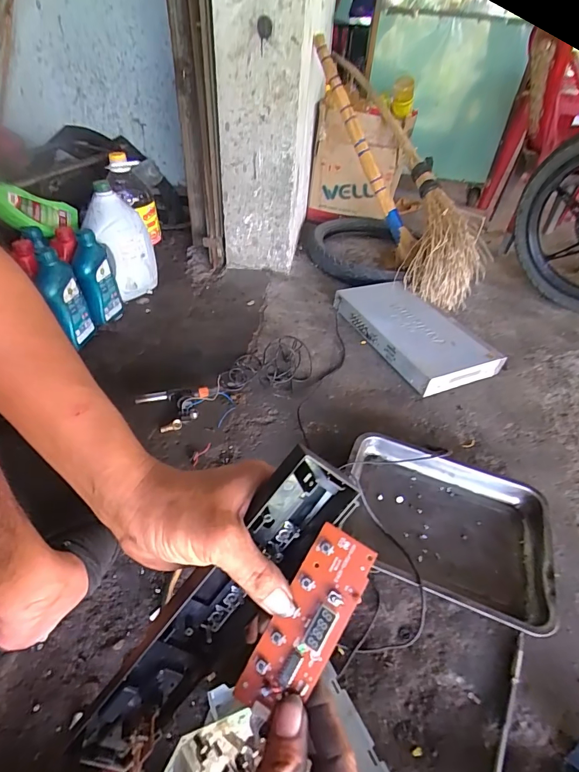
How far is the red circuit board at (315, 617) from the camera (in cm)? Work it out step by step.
Opposite edges: (353, 537), (264, 706)
Real span ≈ 12.2 cm
Apparent span = √((353 − 264)² + (706 − 537)²) = 191 px
Focal length ≈ 400 px
Distance = focal length × real span / apparent span = 400 × 12.2 / 191 = 25.5 cm
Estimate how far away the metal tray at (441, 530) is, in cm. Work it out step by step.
Opposite edges: (346, 472), (553, 561)
Real span ≈ 39.6 cm
Apparent span = √((553 − 346)² + (561 − 472)²) = 225 px
Distance = focal length × real span / apparent span = 400 × 39.6 / 225 = 70.4 cm
